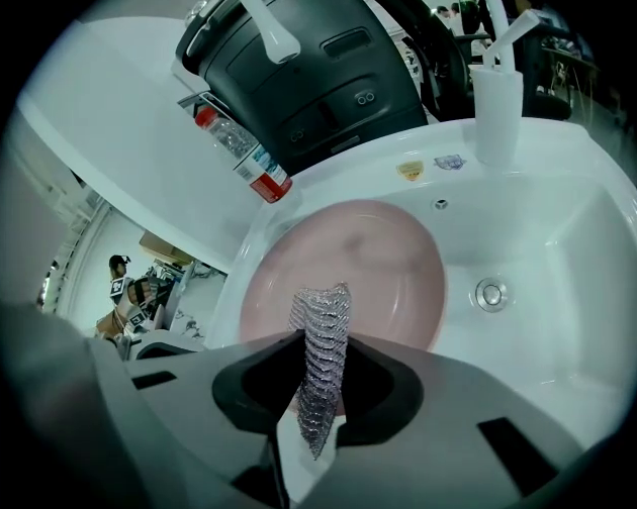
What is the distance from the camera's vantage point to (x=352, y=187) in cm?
22.7

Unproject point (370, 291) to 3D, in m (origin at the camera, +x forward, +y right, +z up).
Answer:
(0.156, 0.056, -0.040)

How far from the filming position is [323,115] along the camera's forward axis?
14.09 inches

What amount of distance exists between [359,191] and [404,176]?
0.069 m

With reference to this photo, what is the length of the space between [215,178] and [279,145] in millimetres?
276

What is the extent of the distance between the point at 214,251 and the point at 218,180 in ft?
0.556

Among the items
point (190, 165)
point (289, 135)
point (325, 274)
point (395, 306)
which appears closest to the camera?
point (395, 306)

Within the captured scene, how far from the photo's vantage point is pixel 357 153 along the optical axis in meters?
0.235

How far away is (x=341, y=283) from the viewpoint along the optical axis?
0.184 meters

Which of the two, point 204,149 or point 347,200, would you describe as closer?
point 347,200

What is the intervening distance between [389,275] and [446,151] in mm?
198

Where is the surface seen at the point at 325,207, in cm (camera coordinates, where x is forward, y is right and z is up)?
(23.5, 1.0, 7.4)

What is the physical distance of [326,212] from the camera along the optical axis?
0.761ft

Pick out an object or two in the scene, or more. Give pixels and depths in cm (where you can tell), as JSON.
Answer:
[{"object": "plate", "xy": [388, 270], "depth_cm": 14.9}, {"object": "scrubber", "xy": [323, 350]}, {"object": "drain", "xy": [488, 293]}]

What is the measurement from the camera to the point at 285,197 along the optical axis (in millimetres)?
270

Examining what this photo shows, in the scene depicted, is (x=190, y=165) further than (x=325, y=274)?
Yes

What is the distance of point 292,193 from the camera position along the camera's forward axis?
0.275 meters

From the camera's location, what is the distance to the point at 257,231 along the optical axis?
1.037 feet
